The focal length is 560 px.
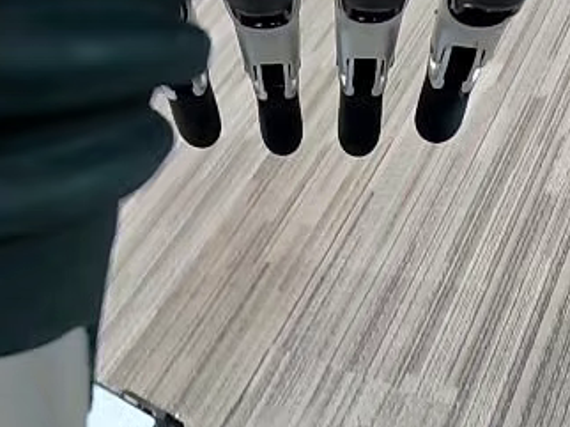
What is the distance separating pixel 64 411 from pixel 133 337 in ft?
3.270

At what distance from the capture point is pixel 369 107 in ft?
0.552

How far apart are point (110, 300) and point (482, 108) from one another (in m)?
0.795

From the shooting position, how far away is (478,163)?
866 millimetres

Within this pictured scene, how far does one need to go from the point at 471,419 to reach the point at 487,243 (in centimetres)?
25.5

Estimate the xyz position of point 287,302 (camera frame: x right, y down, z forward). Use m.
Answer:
(0.003, 0.139, 0.869)

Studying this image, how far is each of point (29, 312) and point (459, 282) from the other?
72.3 centimetres

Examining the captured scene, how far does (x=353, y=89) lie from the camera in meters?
0.164

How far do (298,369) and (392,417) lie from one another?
0.545 feet

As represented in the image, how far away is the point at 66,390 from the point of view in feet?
0.236

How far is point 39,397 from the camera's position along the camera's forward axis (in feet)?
0.225

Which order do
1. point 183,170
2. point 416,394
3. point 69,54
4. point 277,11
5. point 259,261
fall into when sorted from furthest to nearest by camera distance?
point 183,170 > point 259,261 > point 416,394 > point 277,11 > point 69,54

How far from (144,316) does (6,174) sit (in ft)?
3.405

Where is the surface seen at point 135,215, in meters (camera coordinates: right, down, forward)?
(-0.345, 0.007, 1.324)

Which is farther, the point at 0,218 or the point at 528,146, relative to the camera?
the point at 528,146

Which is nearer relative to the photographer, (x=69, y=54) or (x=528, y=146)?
(x=69, y=54)

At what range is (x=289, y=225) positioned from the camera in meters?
1.002

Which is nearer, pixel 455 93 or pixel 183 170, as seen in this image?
pixel 455 93

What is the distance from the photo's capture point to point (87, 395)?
7.9cm

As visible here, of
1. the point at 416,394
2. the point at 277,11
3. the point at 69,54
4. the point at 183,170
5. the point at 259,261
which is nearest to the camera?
the point at 69,54

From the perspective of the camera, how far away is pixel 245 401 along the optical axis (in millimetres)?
776

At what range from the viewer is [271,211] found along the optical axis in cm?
105.9

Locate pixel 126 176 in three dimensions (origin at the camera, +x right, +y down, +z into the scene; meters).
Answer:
(-0.017, -0.004, 0.064)
